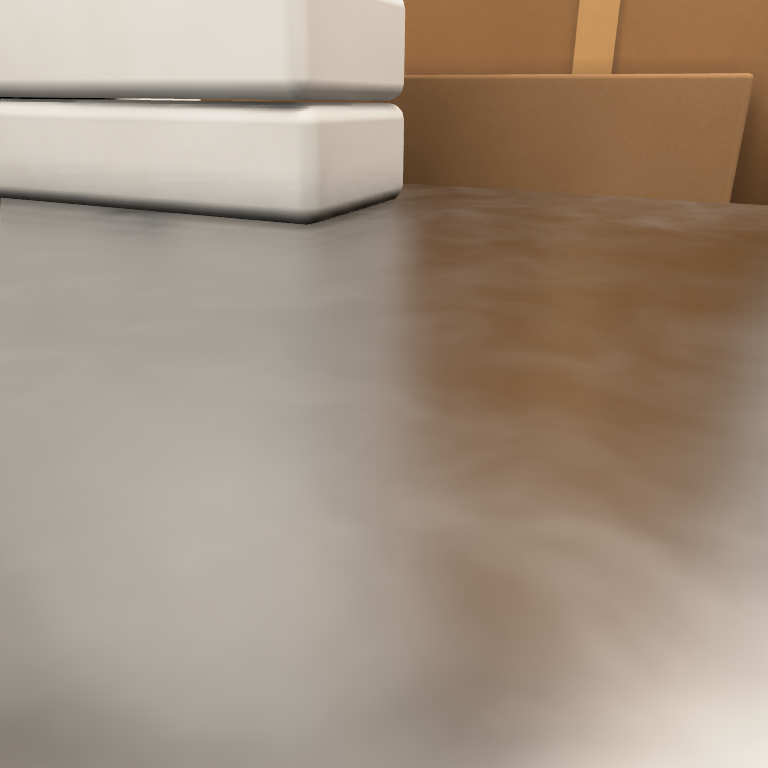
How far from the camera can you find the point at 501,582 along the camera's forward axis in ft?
0.449

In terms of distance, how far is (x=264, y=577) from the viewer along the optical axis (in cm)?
13.8

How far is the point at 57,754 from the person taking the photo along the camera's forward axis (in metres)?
0.100

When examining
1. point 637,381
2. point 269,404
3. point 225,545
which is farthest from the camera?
point 637,381

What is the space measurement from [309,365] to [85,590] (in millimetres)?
126

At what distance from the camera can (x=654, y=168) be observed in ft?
2.917

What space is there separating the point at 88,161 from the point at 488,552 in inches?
21.45

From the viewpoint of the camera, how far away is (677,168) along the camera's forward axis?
87.8cm

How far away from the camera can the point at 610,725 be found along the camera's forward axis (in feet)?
0.347

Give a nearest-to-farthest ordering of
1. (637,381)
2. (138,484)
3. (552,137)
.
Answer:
(138,484), (637,381), (552,137)

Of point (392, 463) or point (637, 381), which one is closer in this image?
point (392, 463)

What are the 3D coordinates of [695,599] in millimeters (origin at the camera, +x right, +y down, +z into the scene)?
(60, 41, 133)

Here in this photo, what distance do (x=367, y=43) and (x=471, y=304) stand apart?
1.027ft

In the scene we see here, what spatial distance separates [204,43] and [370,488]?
1.404 ft

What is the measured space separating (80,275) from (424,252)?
0.652 ft

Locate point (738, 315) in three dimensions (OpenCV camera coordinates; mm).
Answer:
(159, -31, 309)

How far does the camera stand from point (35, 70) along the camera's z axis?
55.8 cm

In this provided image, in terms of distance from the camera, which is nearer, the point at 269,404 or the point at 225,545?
the point at 225,545

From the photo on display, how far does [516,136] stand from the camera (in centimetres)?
94.7

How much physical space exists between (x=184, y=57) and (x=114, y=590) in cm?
46.1

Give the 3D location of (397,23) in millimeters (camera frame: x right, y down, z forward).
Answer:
(11, -299, 571)

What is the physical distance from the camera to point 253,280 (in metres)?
0.361

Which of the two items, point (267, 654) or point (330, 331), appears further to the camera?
point (330, 331)
